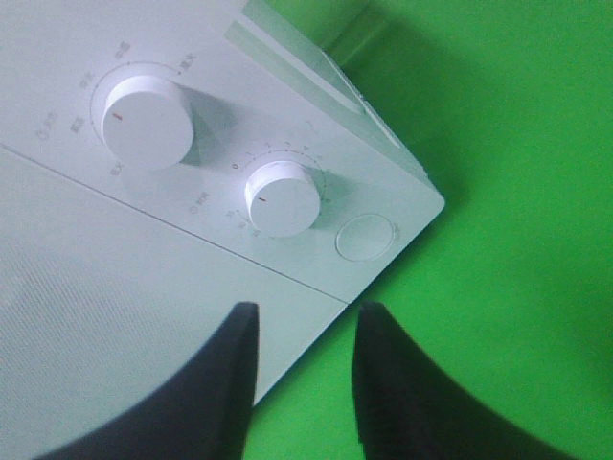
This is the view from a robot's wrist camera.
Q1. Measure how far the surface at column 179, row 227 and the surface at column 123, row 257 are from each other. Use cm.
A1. approximately 3.4 centimeters

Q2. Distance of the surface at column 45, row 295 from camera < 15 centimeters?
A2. no

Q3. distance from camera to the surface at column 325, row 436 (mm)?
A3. approximately 290 millimeters

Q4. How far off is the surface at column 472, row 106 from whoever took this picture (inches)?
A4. approximately 13.0 inches

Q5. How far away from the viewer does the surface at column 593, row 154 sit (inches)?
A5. approximately 9.6 inches

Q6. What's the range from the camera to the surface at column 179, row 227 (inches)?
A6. approximately 9.8 inches

